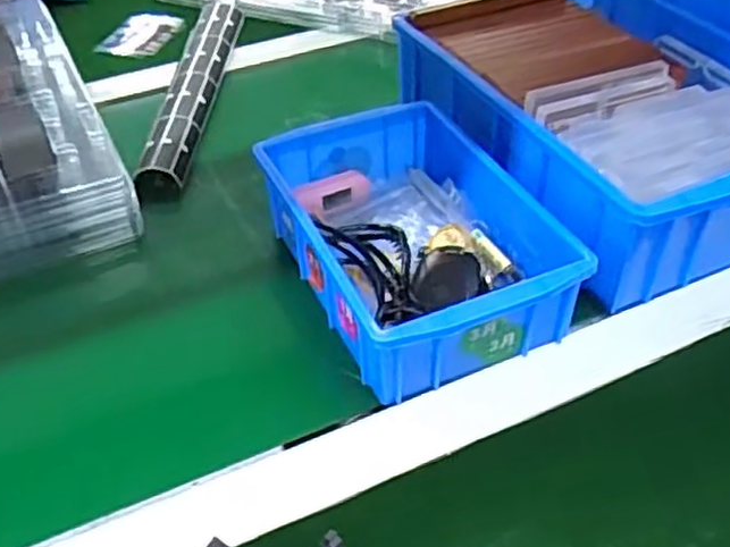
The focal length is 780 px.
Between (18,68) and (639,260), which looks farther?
(18,68)

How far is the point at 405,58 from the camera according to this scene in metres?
0.613

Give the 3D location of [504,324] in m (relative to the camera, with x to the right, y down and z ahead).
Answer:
(0.076, 0.027, 0.427)

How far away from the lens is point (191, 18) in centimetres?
78.2

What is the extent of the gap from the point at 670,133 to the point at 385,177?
0.622ft

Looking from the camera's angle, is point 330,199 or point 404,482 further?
point 330,199

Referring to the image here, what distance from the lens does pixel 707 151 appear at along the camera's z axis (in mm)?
464

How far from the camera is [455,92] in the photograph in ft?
1.828

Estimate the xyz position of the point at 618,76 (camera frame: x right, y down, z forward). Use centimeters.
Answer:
(16.7, -13.0, 51.9)

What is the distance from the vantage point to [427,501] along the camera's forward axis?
1.267 ft

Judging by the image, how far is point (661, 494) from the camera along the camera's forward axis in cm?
38.0

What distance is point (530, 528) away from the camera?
0.371 m

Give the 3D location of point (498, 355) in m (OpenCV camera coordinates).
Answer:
(0.076, 0.046, 0.443)

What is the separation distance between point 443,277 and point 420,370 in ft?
0.242

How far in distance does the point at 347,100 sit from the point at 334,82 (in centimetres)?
4.1

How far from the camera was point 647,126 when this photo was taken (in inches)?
19.06

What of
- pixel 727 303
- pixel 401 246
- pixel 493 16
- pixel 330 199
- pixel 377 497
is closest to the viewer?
pixel 377 497

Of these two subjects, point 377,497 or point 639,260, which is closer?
point 377,497

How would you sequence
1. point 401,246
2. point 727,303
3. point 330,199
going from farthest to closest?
1. point 330,199
2. point 727,303
3. point 401,246

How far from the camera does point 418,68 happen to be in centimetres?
59.8

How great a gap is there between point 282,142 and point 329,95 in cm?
19.4

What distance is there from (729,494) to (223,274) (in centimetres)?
32.6

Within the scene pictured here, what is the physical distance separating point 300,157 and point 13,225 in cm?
20.3
